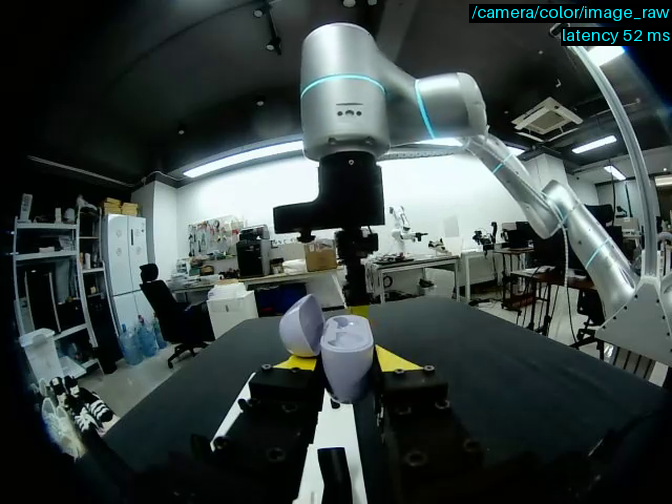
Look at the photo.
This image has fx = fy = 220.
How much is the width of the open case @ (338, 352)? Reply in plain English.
Looks like 2.2 centimeters.
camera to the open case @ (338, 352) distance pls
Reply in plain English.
Approximately 9.0 centimeters.
